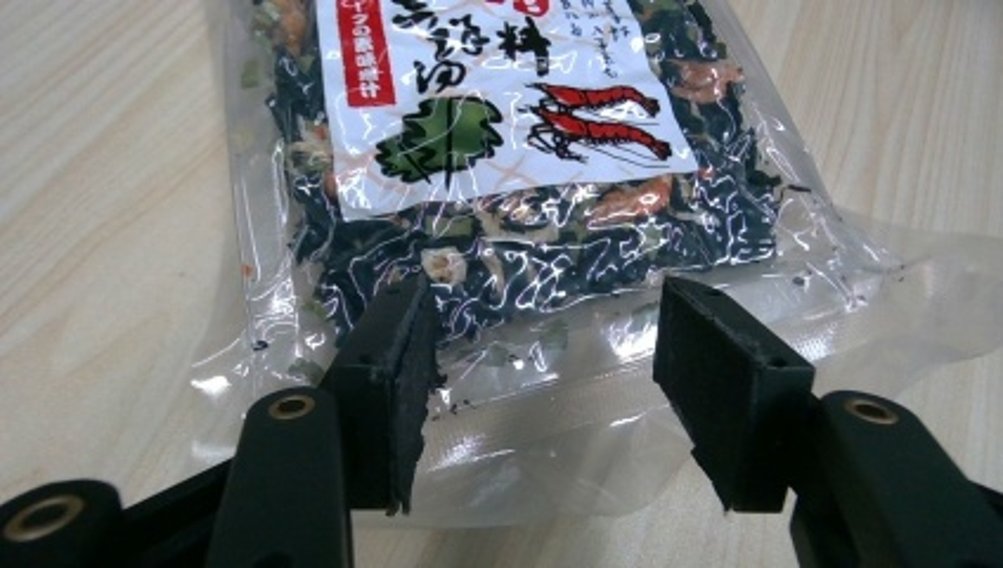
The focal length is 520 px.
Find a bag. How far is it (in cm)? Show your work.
Location: (509, 143)
Edge pixels: (244, 262), (940, 262)
Size in the image = 940 - 244 = 696 px
True size ~ 20.4 cm
Depth = focal length * true size / size in the image = 520 * 20.4 / 696 = 15.2 cm
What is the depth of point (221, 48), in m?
0.167
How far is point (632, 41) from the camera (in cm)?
16.8
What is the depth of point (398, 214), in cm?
13.5
